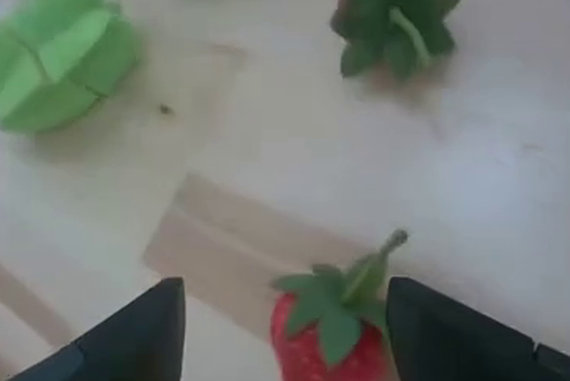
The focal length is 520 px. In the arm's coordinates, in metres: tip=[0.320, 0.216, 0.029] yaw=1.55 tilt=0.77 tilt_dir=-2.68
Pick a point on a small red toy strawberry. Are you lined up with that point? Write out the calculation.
Small red toy strawberry: pixel (329, 342)
Where the gripper would land, going straight down: (312, 305)
Error right in the image ≈ 0.004 m
Error up in the image ≈ -0.009 m
Image right, in the arm's axes = (cos(yaw), sin(yaw)) = (cos(1.55), sin(1.55)) = (0.021, 1.000)
Image up, in the arm's axes = (-sin(yaw), cos(yaw)) = (-1.000, 0.021)
Move = error right · image right + error up · image up = 0.004 · (0.021, 1.000) + (-0.009) · (-1.000, 0.021) = (0.009, 0.004) m
Goal = tip + move = (0.320, 0.216) + (0.009, 0.004) = (0.329, 0.220) m
Distance to move = √(0.009² + 0.004²) = 0.010 m
Lined up (within 0.02 m)? 0.010 < 0.02, so yes
